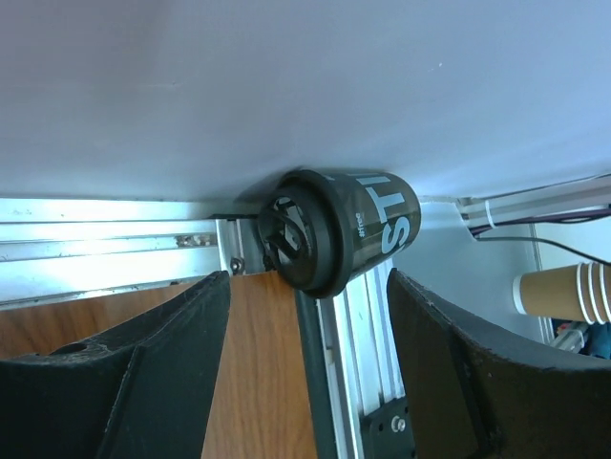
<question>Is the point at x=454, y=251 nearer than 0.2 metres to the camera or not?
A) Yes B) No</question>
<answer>B</answer>
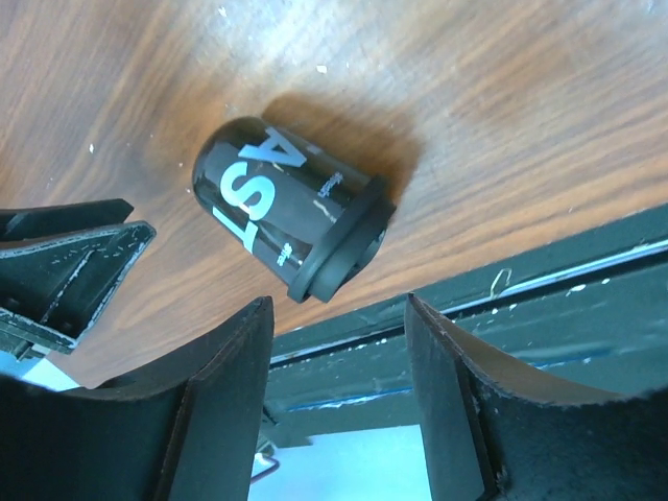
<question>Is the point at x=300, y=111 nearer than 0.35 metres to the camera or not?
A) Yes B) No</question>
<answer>A</answer>
